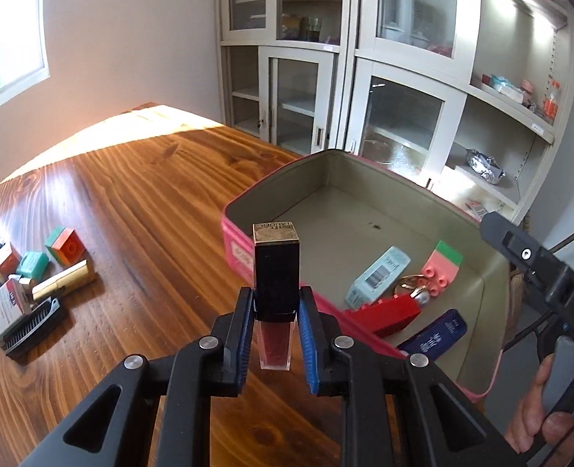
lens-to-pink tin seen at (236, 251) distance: 0.194 m
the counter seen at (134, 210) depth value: 0.274 m
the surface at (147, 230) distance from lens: 0.252 m
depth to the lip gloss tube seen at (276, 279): 0.107 m
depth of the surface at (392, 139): 0.906 m
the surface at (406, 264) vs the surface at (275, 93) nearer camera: the surface at (406, 264)
